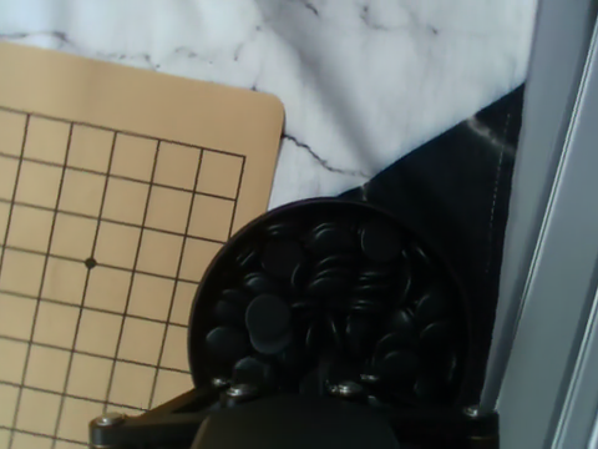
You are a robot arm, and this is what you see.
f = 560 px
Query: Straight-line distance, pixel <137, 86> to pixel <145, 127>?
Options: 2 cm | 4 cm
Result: 2 cm
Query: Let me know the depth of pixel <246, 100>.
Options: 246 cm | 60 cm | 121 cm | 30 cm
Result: 30 cm
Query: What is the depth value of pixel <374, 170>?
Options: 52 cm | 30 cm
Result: 30 cm
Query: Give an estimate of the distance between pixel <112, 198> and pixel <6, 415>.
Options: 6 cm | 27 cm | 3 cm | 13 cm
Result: 13 cm
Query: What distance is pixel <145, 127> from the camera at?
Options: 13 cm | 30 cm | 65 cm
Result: 30 cm
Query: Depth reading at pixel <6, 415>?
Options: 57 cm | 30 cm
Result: 30 cm
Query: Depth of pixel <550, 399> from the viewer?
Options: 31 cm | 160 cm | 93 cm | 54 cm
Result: 31 cm
